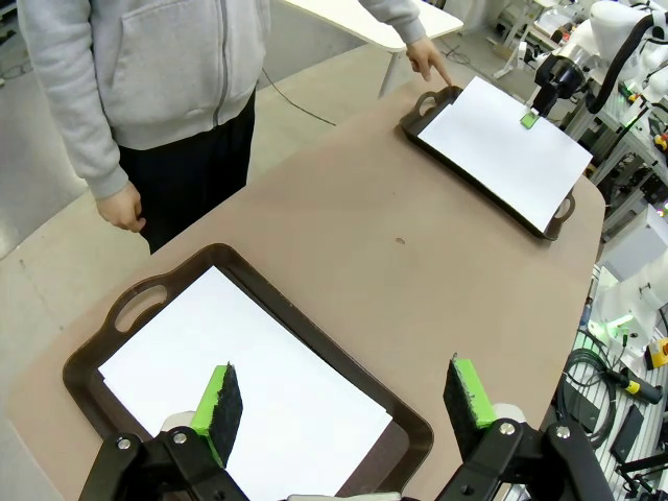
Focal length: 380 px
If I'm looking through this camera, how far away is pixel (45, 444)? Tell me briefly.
The camera is 0.324 m from pixel (45, 444).
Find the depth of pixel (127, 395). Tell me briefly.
It's 0.383 m away.
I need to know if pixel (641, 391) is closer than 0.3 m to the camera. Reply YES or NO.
NO
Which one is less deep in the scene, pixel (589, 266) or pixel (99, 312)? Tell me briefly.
Pixel (99, 312), I think.
